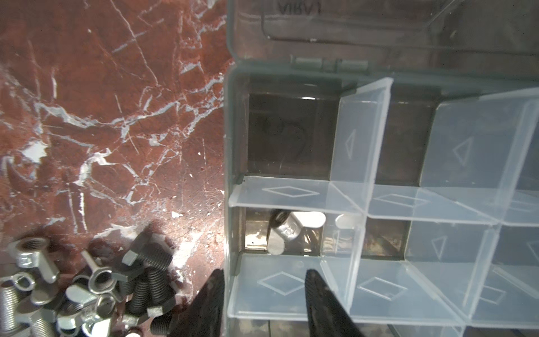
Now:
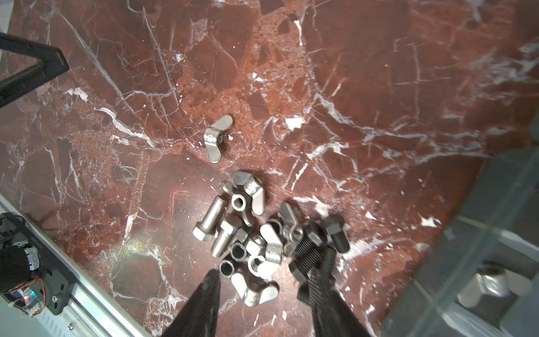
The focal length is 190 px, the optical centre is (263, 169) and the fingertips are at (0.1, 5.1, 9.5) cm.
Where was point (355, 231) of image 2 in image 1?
[172, 237]
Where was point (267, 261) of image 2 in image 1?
[94, 323]
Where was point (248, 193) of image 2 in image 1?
[25, 267]
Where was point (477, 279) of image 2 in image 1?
[274, 233]
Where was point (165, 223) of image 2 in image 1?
out of view
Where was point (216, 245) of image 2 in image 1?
out of view
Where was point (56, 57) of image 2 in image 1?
out of view
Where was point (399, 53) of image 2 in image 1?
[94, 7]
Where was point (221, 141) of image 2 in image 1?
out of view
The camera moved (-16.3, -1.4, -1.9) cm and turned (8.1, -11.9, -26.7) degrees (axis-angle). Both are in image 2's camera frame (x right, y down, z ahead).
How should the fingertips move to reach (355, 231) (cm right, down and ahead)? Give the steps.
Same point in image 1: (172, 237)
Lens distortion: small
Without the rotation = (172, 237) rotated by (-8.1, 11.9, 26.7) degrees = (188, 222)
Disparity in x = 188 - 355 = -167 px
Pixels from centre = 188 - 263 = -75 px
Depth = (focal length * move right - pixels from centre * move ahead) / disparity = (190 * (-16.3) - (-75) * (-1.9)) / (-167) = (-3097 - 142.5) / (-167) = -3239.5 / (-167) = 19.4 cm
Right of the camera ≈ 9.5 cm
Down from the camera ≈ 6.0 cm
From the fingertips = (right, down, depth) - fingertips = (9.5, 6.0, 19.4) - (0.1, 5.1, 9.5) = (9.4, 0.9, 9.9) cm
Between the fingers? no
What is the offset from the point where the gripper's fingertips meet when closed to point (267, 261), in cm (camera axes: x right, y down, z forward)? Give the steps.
Same point in image 1: (94, 323)
Lens distortion: small
Without the rotation = (94, 323) rotated by (-8.1, 11.9, 26.7) degrees = (94, 258)
Disparity in x = 94 - 267 = -173 px
Pixels from centre = 94 - 263 = -169 px
Depth = (focal length * move right - pixels from centre * move ahead) / disparity = (190 * (-16.3) - (-169) * (-1.9)) / (-173) = (-3097 - 321.1) / (-173) = -3418.1 / (-173) = 19.8 cm
Right of the camera ≈ 0.4 cm
Down from the camera ≈ 9.0 cm
From the fingertips = (right, down, depth) - fingertips = (0.4, 9.0, 19.8) - (0.1, 5.1, 9.5) = (0.3, 3.9, 10.3) cm
Between the fingers? no
